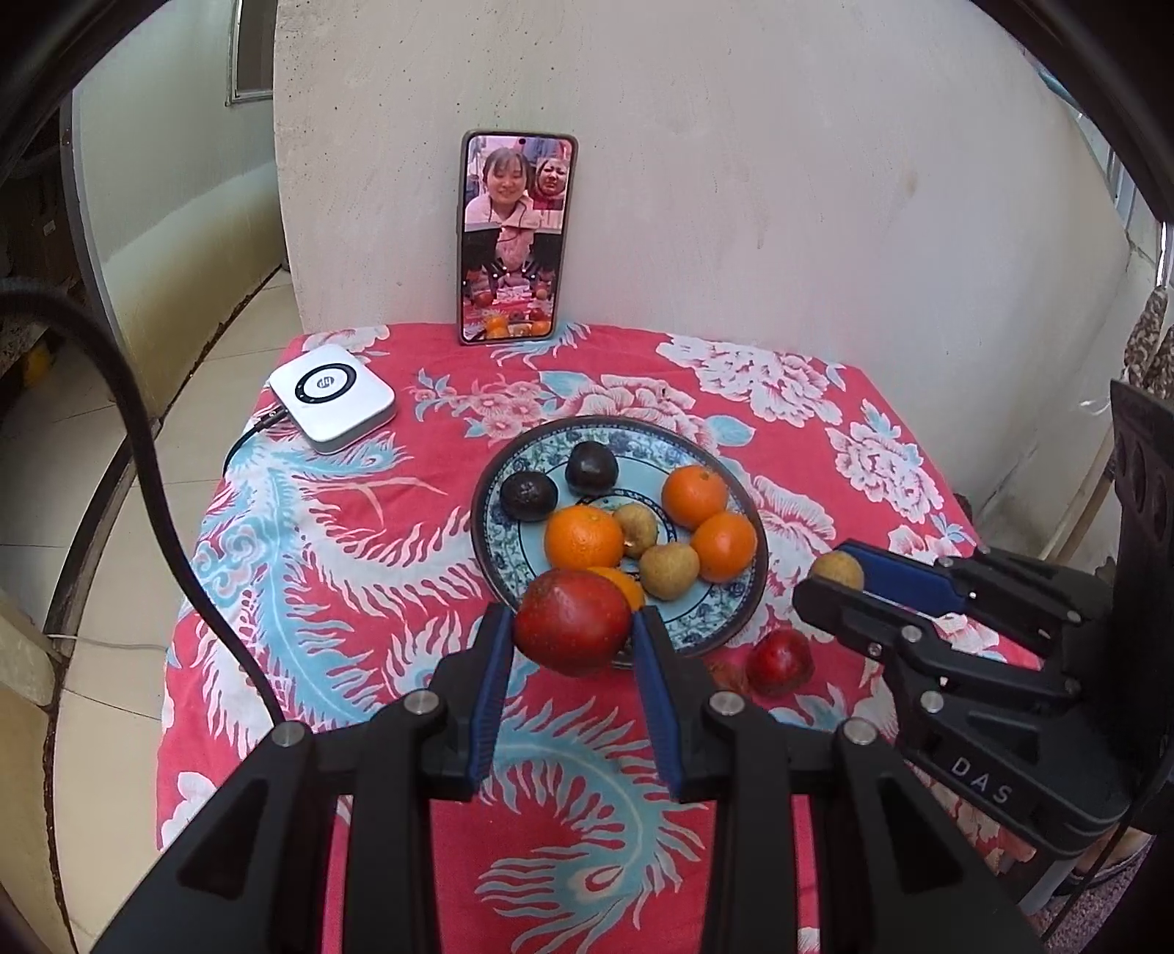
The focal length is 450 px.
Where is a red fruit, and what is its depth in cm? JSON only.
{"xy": [572, 621], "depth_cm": 11.0}
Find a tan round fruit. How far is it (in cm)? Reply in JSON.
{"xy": [670, 568], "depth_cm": 18.8}
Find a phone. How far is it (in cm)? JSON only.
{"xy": [515, 183], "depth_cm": 23.9}
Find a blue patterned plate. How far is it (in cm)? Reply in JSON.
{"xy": [698, 621], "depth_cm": 19.6}
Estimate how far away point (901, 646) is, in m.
0.099
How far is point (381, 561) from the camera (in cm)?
19.8
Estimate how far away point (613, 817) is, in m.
0.141
